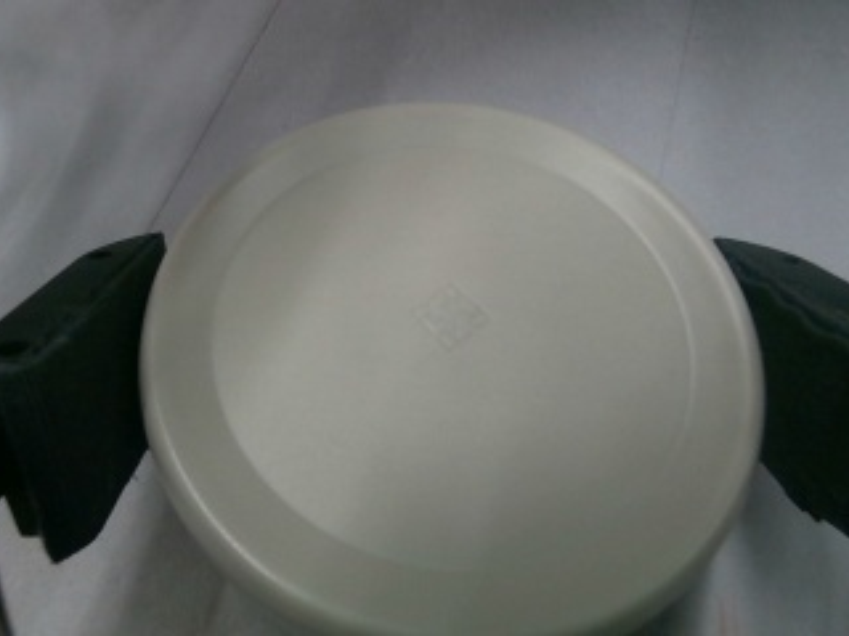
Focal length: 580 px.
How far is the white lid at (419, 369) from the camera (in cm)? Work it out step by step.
Real span ~ 7.6 cm
Edges: (141, 369), (760, 369)
Apparent span = 760 - 141 = 619 px
Depth = focal length * real span / apparent span = 580 * 7.6 / 619 = 7.1 cm
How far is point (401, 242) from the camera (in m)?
0.08
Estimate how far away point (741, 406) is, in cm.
6.8
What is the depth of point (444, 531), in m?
0.06
